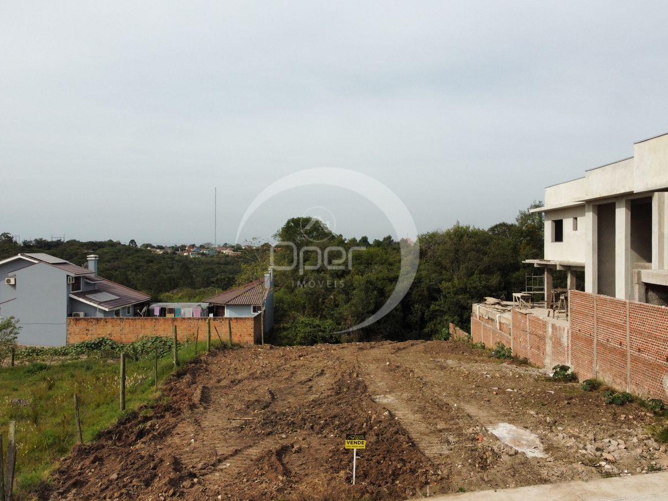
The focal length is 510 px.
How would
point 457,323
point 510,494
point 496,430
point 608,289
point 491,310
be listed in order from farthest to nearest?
point 457,323 > point 491,310 > point 608,289 > point 496,430 > point 510,494

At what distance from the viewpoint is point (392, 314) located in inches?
1235

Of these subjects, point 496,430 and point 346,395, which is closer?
point 496,430

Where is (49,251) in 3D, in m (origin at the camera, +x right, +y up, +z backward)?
(-32.52, -0.17, -57.66)

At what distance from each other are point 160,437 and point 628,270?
13471 mm

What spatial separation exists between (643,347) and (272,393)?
799cm

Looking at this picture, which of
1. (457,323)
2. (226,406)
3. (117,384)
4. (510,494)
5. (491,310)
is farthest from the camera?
(457,323)

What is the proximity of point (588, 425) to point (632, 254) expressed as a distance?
27.3 ft

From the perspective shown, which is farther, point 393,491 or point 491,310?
point 491,310

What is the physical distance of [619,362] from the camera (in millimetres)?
10729

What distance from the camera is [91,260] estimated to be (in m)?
33.8

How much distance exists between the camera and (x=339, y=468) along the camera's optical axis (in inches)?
283

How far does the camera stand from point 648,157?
1338 centimetres

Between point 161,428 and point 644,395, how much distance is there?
9157 millimetres

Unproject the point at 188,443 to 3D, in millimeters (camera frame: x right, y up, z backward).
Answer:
(-2471, -3286, -8631)

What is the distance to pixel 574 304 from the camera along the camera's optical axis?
12.9m

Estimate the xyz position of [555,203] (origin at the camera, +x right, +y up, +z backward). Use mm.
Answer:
(9023, 1915, -20889)

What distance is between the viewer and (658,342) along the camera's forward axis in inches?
371

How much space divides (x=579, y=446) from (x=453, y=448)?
194 cm

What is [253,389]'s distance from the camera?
503 inches

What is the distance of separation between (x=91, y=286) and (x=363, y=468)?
27.6 meters

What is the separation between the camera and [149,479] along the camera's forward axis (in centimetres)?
705

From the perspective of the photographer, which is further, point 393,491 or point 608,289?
point 608,289
